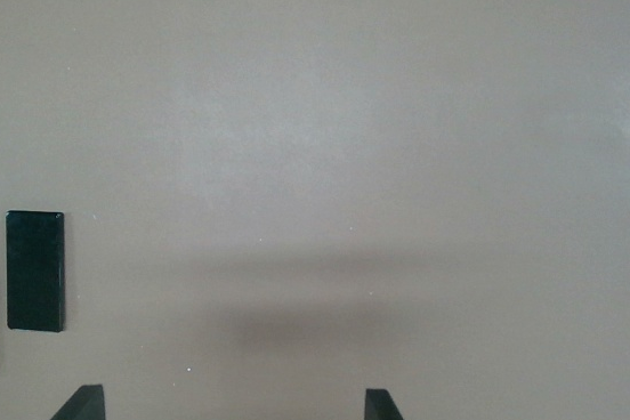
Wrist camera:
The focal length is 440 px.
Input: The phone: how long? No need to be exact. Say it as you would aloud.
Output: one hundred fifty-six millimetres
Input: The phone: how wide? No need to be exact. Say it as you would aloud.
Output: seventy-five millimetres
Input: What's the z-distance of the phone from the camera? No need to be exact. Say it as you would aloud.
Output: five hundred sixty-five millimetres
